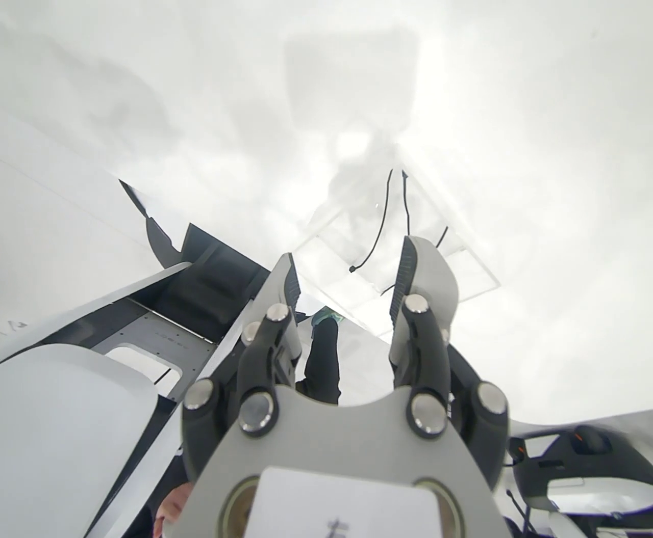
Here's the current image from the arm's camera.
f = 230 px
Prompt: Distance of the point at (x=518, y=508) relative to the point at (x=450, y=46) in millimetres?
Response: 3683 mm

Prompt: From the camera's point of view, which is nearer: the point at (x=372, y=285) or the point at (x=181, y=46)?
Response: the point at (x=181, y=46)

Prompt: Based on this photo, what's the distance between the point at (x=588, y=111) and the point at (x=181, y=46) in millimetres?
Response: 213 mm

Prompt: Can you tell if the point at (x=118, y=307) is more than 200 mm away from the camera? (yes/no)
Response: yes

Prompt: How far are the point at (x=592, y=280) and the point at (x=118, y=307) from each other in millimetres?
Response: 683 mm

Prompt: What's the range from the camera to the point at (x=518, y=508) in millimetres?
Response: 2180 mm

